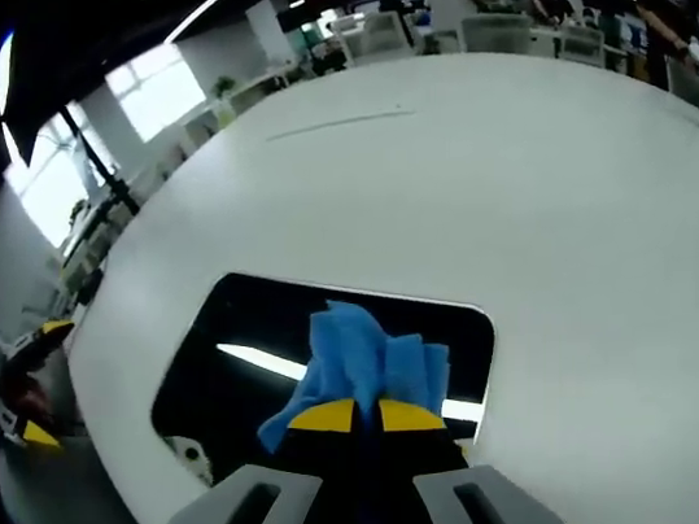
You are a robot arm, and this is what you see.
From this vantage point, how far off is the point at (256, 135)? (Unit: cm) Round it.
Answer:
55 centimeters.
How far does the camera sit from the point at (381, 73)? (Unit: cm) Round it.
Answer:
64 centimeters.
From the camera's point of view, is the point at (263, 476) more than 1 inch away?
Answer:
Yes.
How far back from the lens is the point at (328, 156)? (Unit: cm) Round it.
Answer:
33 centimeters.
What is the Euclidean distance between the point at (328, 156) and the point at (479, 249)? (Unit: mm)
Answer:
237 millimeters.
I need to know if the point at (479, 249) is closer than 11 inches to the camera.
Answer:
Yes.
